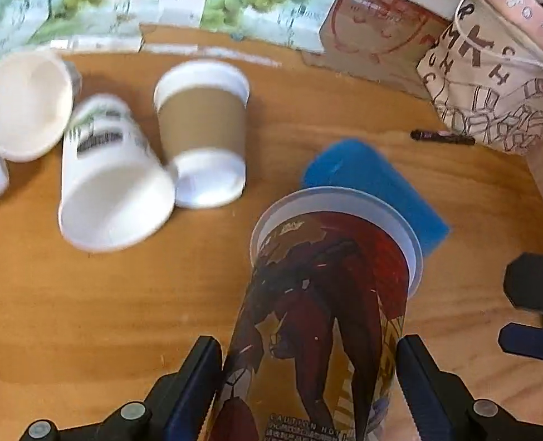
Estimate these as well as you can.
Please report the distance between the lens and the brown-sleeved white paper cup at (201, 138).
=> 0.204m
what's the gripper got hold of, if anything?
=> it seems to be holding a dark reddish-brown patterned cup-like thing with a white rim.
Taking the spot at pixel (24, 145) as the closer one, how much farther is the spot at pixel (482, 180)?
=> 0.180m
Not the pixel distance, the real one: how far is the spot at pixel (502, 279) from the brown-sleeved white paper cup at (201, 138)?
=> 0.314m
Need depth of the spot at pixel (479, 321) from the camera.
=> 0.259m
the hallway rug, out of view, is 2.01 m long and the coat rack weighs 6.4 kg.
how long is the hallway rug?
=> the hallway rug is 2.01 m long.
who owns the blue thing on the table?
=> i can't tell who owns it from a photo.
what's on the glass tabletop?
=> it looks like wood, not glass
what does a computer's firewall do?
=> filters network traffic to block unwanted connections
